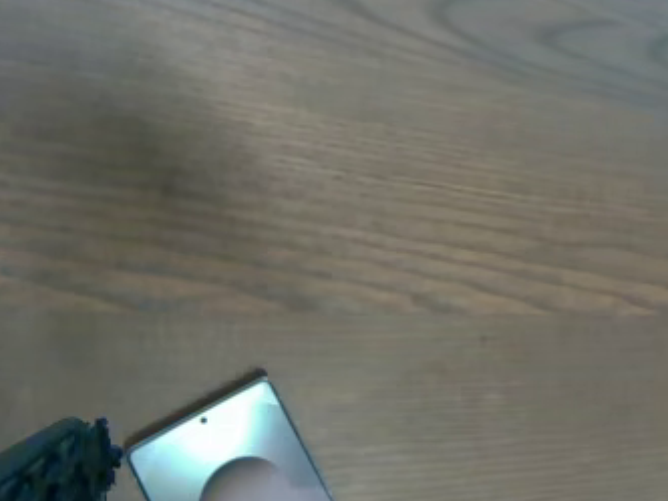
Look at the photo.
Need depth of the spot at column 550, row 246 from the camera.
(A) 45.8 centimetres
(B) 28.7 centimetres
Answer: A
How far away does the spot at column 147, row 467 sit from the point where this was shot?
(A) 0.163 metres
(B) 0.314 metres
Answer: B
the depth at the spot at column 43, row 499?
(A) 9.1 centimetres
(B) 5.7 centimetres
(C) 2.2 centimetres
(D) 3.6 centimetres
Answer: A
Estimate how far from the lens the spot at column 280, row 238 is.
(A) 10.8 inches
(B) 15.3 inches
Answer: B
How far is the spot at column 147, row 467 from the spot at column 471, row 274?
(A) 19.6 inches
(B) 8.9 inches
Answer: B
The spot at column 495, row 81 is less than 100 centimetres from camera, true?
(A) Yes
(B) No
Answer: A
